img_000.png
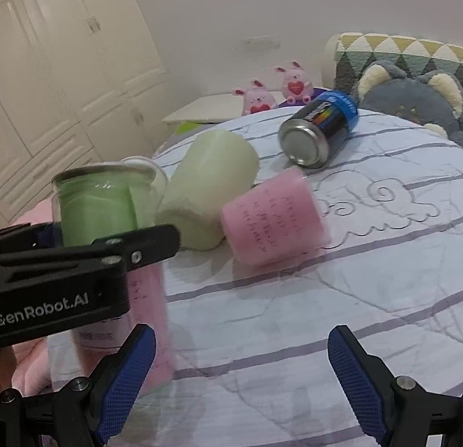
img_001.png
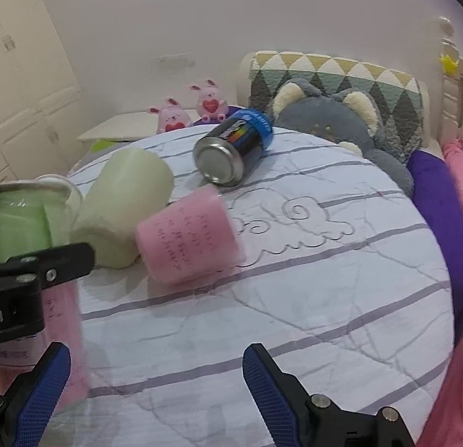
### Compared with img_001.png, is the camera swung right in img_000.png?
No.

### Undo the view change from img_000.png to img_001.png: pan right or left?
Left.

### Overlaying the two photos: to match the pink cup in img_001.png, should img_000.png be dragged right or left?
Left.

